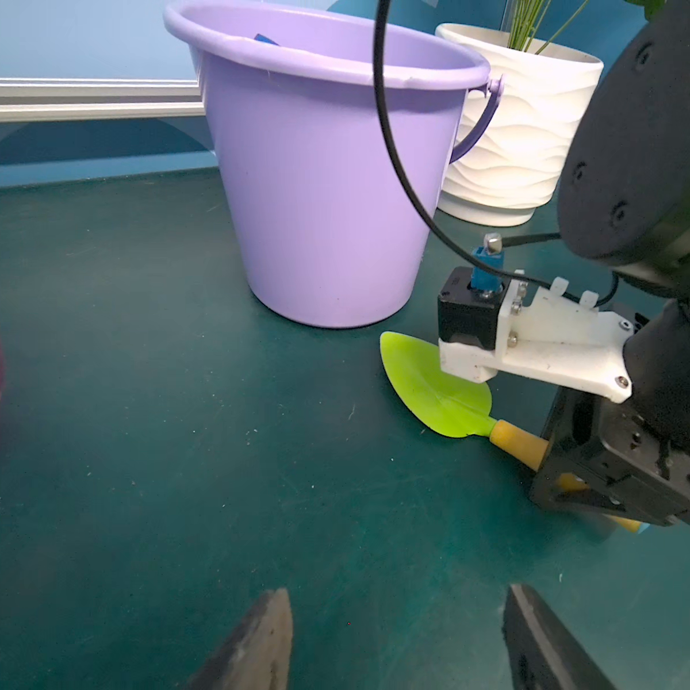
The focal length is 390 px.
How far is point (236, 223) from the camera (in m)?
0.29
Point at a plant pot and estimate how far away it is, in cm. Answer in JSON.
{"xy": [503, 180], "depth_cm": 47.2}
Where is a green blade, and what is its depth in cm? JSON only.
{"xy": [446, 401], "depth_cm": 26.5}
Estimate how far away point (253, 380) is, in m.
0.27
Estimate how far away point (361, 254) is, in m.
0.28
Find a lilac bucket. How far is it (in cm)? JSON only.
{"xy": [331, 228], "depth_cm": 25.8}
